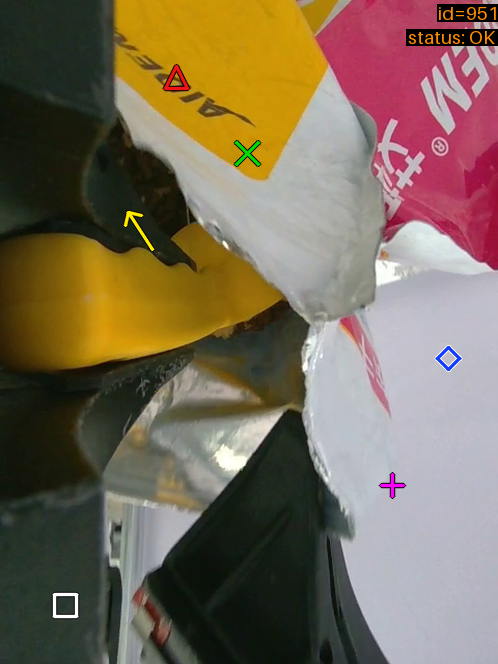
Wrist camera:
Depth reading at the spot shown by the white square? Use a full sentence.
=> The z-distance from the camera to the spot shown by the white square is 34 mm.
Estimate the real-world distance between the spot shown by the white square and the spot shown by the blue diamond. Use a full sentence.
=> The estimated distance from the spot shown by the blue diamond to the spot shown by the white square is 649 mm.
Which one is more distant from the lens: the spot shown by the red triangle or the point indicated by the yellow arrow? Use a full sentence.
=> Of the spot shown by the red triangle and the point indicated by the yellow arrow, the camera is farther from the spot shown by the red triangle.
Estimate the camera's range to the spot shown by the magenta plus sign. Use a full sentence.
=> The spot shown by the magenta plus sign appears at a camera distance of 618 mm.
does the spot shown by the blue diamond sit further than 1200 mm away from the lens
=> No
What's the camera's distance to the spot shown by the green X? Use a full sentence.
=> From the viewpoint of this photo, the spot shown by the green X is 109 mm away.
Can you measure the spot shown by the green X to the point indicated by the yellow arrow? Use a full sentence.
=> The segment joining the spot shown by the green X and the point indicated by the yellow arrow has a length of 39 mm.
